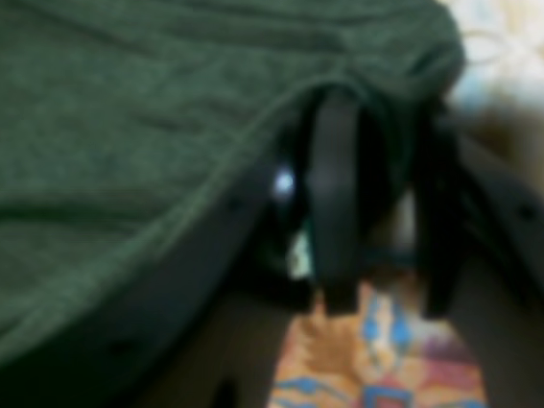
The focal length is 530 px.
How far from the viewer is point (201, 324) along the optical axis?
67mm

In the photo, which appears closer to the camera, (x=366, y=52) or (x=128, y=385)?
(x=128, y=385)

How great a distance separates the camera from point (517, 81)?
0.336ft

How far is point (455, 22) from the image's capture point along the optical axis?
100 mm

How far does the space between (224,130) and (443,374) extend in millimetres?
81

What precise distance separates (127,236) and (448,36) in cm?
8.9

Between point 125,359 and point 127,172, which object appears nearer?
point 125,359

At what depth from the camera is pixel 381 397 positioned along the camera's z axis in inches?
5.48

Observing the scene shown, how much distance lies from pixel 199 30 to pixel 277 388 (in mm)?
96

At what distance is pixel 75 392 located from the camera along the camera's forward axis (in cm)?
5.8

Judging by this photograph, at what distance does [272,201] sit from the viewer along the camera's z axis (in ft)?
0.283

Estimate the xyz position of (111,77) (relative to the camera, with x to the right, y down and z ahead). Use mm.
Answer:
(-36, -29, 128)

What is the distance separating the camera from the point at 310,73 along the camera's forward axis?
10.8cm

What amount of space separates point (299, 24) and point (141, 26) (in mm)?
37

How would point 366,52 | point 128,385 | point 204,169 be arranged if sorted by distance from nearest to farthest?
point 128,385 → point 366,52 → point 204,169

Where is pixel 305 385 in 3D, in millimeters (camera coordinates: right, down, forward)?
(10, 48, 147)

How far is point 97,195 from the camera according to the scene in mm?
135

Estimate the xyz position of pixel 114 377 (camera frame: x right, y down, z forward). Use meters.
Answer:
(-0.015, 0.018, 0.060)

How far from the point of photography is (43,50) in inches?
5.24

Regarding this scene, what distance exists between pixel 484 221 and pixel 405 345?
6.6 cm

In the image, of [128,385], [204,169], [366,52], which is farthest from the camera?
[204,169]
